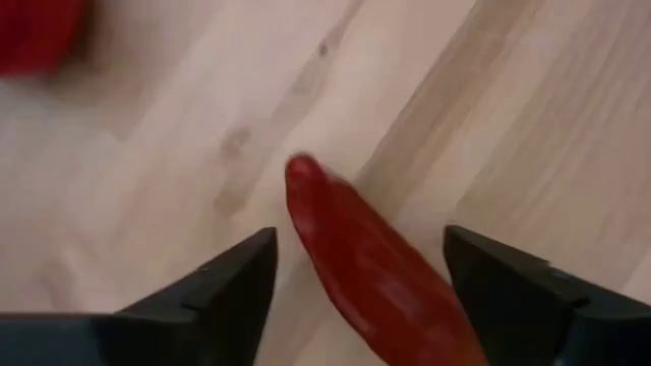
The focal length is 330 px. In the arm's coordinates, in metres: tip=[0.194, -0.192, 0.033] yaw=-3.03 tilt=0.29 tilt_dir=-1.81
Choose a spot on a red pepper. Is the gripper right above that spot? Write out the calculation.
Red pepper: pixel (392, 296)
Where the gripper would land: (352, 235)
Error right in the picture ≈ 0.015 m
Error up in the picture ≈ -0.024 m
Picture right, in the arm's axes = (cos(yaw), sin(yaw)) = (cos(-3.03), sin(-3.03)) = (-0.994, -0.111)
Picture up, in the arm's axes = (-sin(yaw), cos(yaw)) = (0.111, -0.994)
Move = error right · picture right + error up · picture up = 0.015 · (-0.994, -0.111) + (-0.024) · (0.111, -0.994) = (-0.018, 0.022) m
Goal = tip + move = (0.194, -0.192) + (-0.018, 0.022) = (0.176, -0.170) m
Length of the move = √((-0.018)² + 0.022²) = 0.028 m
Lined up (within 0.02 m)? 0.028 ≥ 0.02, so no
